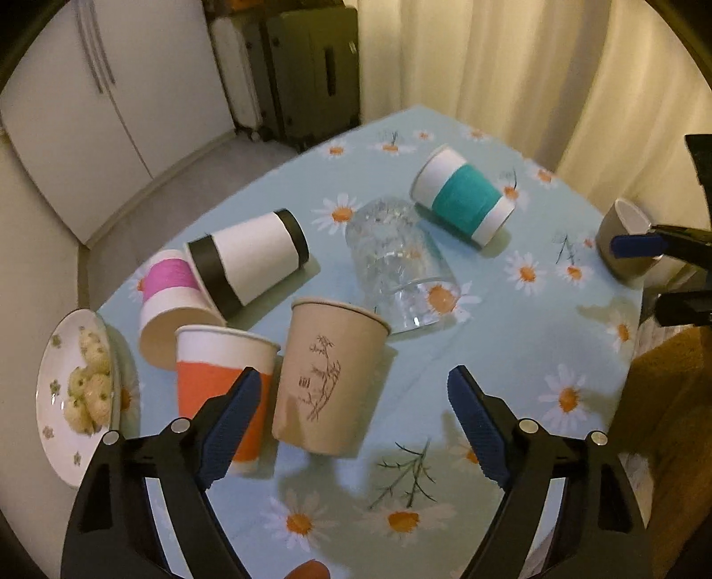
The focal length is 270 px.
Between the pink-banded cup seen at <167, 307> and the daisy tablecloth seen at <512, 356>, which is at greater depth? The more distant is the daisy tablecloth.
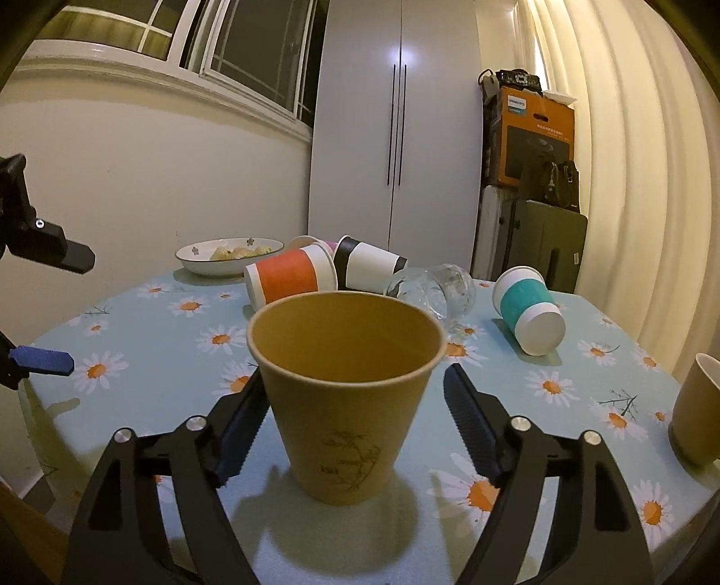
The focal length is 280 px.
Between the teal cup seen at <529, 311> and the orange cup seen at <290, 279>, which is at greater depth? The more distant is the orange cup.
